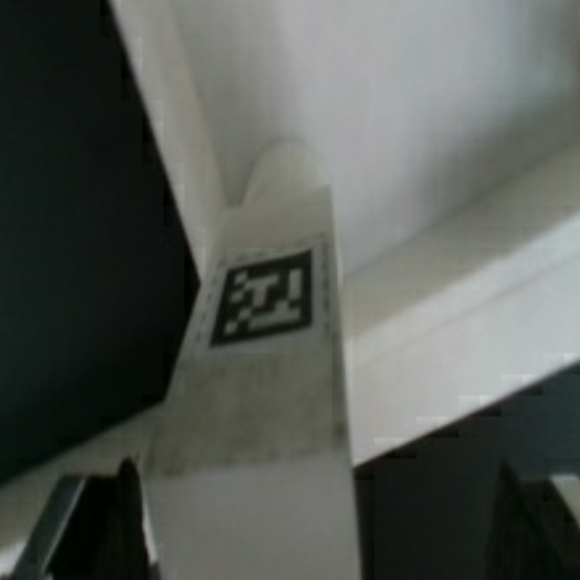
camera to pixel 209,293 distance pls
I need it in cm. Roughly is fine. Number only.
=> 9
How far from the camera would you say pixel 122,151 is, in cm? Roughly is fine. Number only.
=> 15
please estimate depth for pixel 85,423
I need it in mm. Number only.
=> 177
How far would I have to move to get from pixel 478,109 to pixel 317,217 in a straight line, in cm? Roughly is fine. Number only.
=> 7
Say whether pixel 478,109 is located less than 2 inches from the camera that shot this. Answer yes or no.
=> No.
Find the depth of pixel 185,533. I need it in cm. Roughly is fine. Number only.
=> 7
